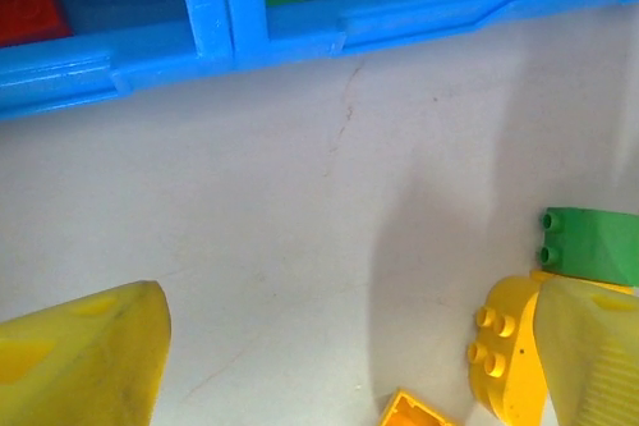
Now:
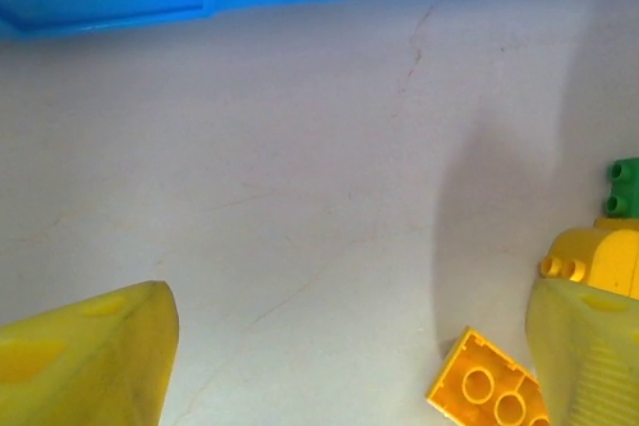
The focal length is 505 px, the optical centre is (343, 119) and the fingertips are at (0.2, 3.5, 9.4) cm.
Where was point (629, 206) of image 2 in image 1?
[560, 257]
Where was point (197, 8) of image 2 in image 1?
[113, 90]
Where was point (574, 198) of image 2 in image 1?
[509, 247]
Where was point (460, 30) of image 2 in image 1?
[392, 82]
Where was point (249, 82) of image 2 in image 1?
[177, 151]
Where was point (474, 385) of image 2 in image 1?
out of view
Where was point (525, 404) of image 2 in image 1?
out of view
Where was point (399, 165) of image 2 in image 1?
[332, 225]
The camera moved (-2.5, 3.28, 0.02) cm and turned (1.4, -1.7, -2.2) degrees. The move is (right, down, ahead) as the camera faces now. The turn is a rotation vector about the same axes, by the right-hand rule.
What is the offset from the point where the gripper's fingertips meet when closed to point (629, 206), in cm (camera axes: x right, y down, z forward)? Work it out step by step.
Match in image 1: (560, 257)
Lens distortion: small
Corrected for the turn = (560, 257) rotated by (-1.4, 1.7, 2.2) degrees = (574, 281)
Shift in y = 281 - 206 = 75 px
Pixels from centre = 281 - 119 = 162 px
Depth = (focal length × move down - pixels from centre × move ahead) / shift = (505 × 3.28 - 162 × 0.02) / 75 = (1656.4 - 3.24) / 75 = 1653.16 / 75 = 22.0 cm
Right of the camera ≈ 12.6 cm
Down from the camera ≈ 3.9 cm
Offset = (right, down, depth) - fingertips = (12.6, 3.9, 22.0) - (0.2, 3.5, 9.4) = (12.4, 0.4, 12.6) cm
If I closed now, would that point be between the fingertips? no
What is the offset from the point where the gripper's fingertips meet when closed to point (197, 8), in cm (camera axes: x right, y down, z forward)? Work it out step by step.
Match in image 1: (113, 90)
Lens distortion: small
Corrected for the turn = (113, 90) rotated by (-1.4, 1.7, 2.2) degrees = (132, 94)
Shift in y = 94 - 8 = 86 px
Pixels from centre = 94 - 119 = -25 px
Depth = (focal length × move down - pixels from centre × move ahead) / shift = (505 × 3.28 - (-25) × 0.02) / 86 = (1656.4 - (-0.5)) / 86 = 1656.9 / 86 = 19.3 cm
Right of the camera = (x - centre x) × depth / focal length = (197 - 343) × 19.3 / 505 = -5.6 cm
Down from the camera = (y - centre y) × depth / focal length = (8 - 119) × 19.3 / 505 = -4.2 cm
Offset = (right, down, depth) - fingertips = (-5.6, -4.2, 19.3) - (0.2, 3.5, 9.4) = (-5.8, -7.7, 9.9) cm
If I closed now, would that point be between the fingertips? no
